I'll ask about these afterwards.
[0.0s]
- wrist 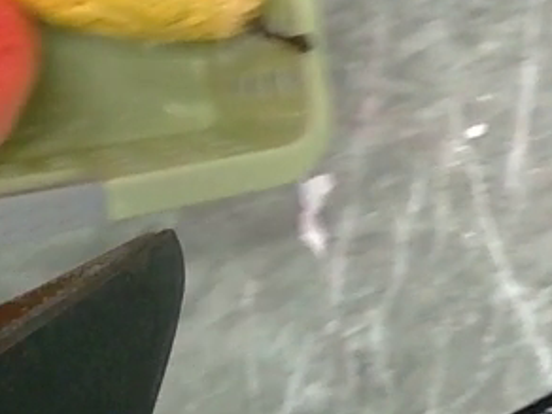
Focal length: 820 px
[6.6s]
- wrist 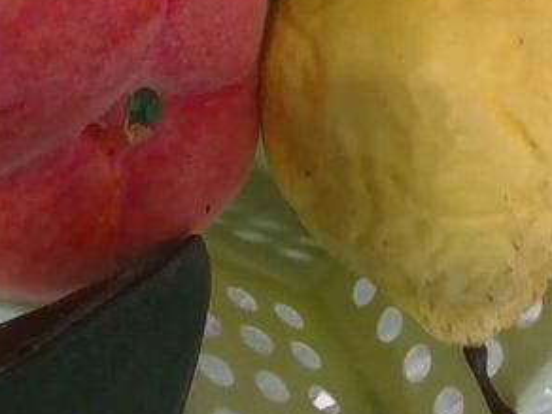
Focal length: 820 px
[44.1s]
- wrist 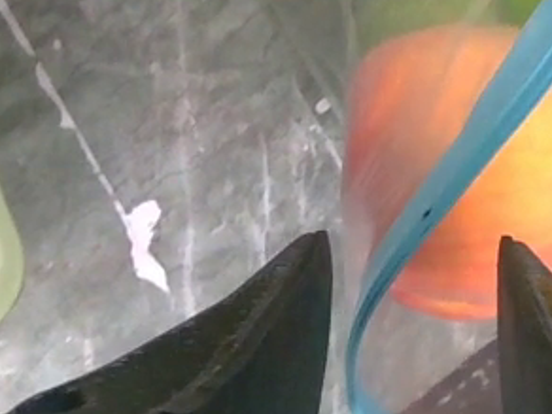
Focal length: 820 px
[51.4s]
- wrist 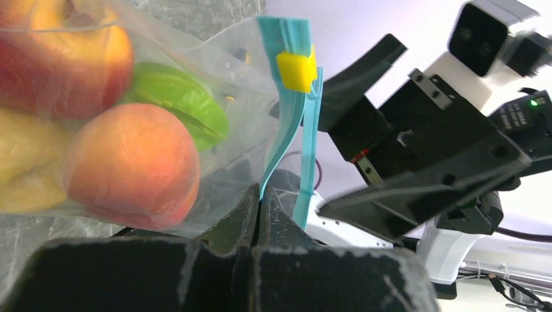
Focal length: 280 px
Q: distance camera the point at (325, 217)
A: 17.3cm
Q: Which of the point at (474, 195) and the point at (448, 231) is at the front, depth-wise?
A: the point at (474, 195)
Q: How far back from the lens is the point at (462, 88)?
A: 20.9cm
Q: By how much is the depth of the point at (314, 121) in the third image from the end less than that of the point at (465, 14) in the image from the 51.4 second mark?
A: 5.2cm
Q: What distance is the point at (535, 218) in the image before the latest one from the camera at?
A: 16.5cm
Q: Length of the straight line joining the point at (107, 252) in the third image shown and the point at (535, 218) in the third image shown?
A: 17.1cm
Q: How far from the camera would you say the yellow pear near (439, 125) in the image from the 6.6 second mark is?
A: 13.1cm
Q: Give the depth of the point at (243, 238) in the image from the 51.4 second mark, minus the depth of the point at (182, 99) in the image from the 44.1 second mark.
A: -21.8cm
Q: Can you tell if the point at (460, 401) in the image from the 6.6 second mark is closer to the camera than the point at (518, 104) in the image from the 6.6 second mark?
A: nope
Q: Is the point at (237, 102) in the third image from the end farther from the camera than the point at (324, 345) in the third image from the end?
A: nope
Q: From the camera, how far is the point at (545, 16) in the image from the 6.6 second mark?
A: 13.7cm
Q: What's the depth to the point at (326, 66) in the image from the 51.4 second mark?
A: 64.0cm
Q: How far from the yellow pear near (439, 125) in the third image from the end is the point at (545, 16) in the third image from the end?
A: 2.9cm
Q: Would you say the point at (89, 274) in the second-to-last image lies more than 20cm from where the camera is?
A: yep
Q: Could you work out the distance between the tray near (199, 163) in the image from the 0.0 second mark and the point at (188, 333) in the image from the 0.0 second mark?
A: 10.9cm
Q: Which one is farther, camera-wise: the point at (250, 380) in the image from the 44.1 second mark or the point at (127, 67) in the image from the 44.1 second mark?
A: the point at (127, 67) in the image from the 44.1 second mark
